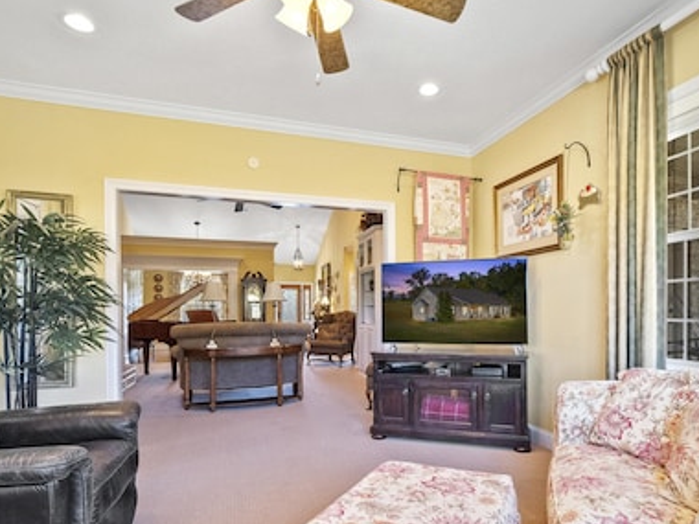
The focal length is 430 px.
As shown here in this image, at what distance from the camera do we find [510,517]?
4.28 ft

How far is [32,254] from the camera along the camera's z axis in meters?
2.79

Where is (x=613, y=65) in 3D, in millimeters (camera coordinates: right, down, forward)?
(1696, -1225, 2723)

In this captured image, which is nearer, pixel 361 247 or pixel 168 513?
pixel 168 513

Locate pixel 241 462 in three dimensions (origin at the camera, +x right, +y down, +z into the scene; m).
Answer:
(-0.76, 1.47, 3.01)

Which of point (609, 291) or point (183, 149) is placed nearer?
point (609, 291)

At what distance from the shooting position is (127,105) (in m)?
3.86

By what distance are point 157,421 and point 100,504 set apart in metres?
2.79

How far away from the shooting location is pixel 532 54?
295 centimetres

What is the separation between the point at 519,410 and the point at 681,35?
8.44 feet

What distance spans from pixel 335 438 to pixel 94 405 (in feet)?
6.33

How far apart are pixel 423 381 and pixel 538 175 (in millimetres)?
1951

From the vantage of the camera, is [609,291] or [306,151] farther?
[306,151]

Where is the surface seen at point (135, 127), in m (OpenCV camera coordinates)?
(-1.73, -1.06, 3.88)

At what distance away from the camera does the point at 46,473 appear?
4.63 ft

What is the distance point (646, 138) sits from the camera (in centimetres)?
242

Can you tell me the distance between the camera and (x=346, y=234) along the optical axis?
30.1ft

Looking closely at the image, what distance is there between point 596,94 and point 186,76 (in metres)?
2.93

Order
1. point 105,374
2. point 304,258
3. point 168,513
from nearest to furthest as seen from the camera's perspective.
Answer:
point 168,513 → point 105,374 → point 304,258

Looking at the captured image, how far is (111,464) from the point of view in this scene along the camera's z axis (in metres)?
1.80

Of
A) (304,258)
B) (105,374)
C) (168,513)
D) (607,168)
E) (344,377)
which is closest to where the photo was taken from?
(168,513)

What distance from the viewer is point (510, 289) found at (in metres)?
3.30

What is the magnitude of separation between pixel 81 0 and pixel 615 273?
11.4 ft
